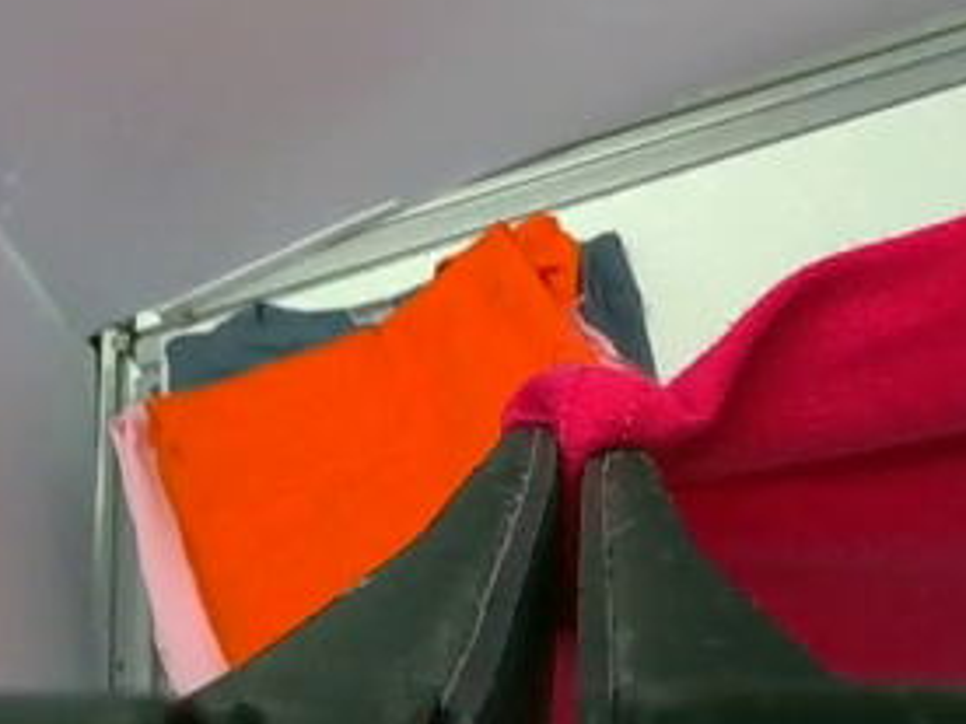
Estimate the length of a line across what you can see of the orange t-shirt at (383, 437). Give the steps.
Physical size ~ 22.1 cm
Endpoints: (182, 538), (586, 336)
Apparent size = sqrt((586 - 182)**2 + (538 - 336)**2) = 452 px
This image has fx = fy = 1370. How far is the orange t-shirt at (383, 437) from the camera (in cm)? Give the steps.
Depth = focal length * physical size / apparent size = 1370 * 22.1 / 452 = 67.0 cm
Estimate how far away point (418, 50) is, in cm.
78.3
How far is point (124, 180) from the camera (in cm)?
80.0
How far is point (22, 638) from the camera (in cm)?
68.4
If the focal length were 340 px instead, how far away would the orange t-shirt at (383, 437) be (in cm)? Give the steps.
Depth = focal length * physical size / apparent size = 340 * 22.1 / 452 = 16.6 cm
